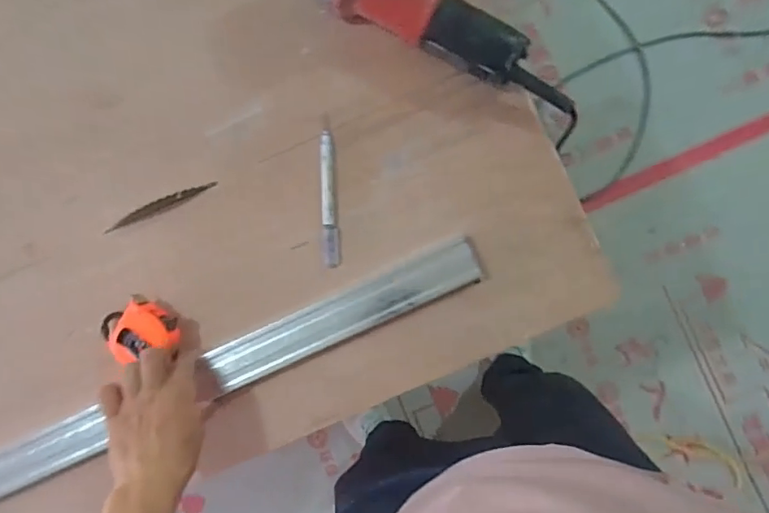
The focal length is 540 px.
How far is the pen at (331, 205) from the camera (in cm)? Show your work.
Opposite edges: (325, 125), (333, 268)
True span across the line of sight: about 15.8 cm
Apparent span = sqrt((333 - 325)^2 + (268 - 125)^2) = 143 px
Depth = focal length * true span / apparent span = 540 * 15.8 / 143 = 59.7 cm
